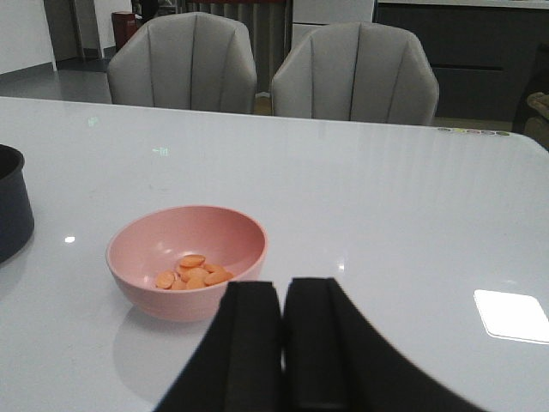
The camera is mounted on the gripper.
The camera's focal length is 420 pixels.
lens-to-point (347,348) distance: 83 mm
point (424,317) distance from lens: 369 mm
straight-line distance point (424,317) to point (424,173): 324 mm
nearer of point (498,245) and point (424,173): Point (498,245)
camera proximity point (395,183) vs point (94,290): Point (94,290)
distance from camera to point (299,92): 1206 mm
